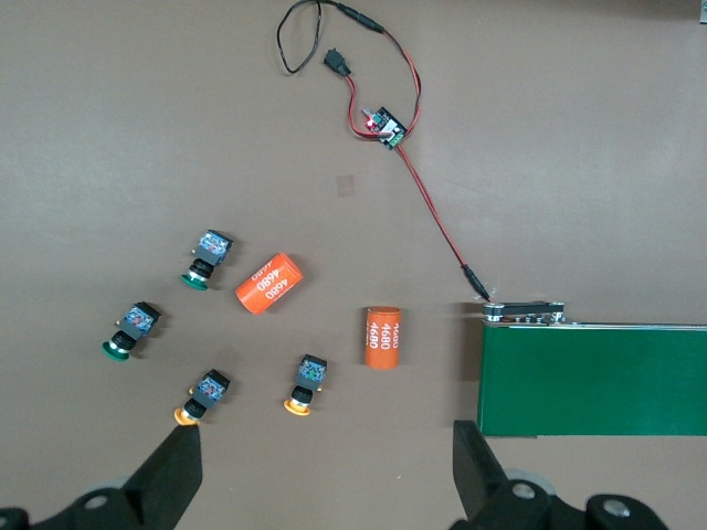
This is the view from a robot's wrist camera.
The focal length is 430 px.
whats the distance gripper tips -> the orange cylinder @ 278,275
About 0.411 metres
